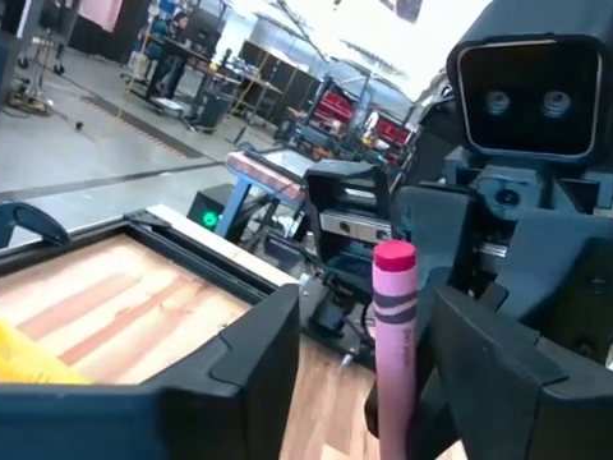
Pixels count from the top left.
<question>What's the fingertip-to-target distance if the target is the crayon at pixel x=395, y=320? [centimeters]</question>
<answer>2.6 cm</answer>
